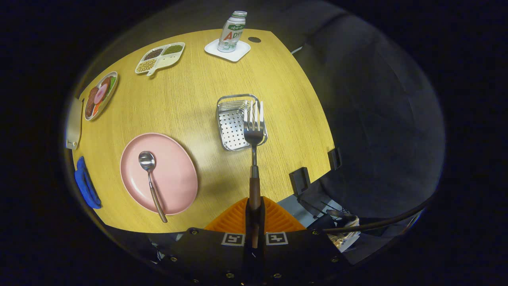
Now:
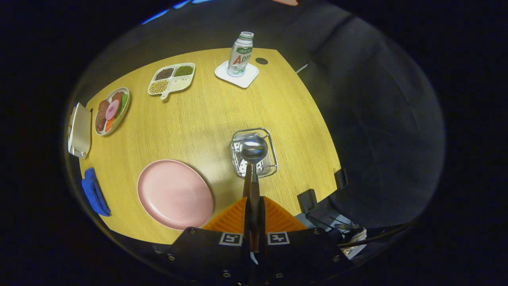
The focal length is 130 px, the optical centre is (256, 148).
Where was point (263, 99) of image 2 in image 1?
[254, 72]
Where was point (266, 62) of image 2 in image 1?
[259, 40]
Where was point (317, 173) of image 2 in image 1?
[310, 150]
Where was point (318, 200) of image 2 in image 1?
[311, 180]
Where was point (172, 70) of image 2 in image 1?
[161, 50]
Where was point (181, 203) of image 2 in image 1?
[165, 181]
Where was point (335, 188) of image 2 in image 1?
[328, 168]
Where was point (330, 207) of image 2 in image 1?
[321, 191]
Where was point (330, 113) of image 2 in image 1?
[323, 93]
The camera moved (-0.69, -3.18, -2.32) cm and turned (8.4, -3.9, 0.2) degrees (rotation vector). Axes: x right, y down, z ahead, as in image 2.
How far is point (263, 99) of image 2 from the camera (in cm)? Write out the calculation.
Same point in image 1: (254, 72)
Lens distortion: too large to triangulate
Depth by eye ≈ 38.4 cm
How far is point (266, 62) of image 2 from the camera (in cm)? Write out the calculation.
Same point in image 1: (259, 40)
Lens distortion: too large to triangulate
Depth by eye ≈ 44.9 cm
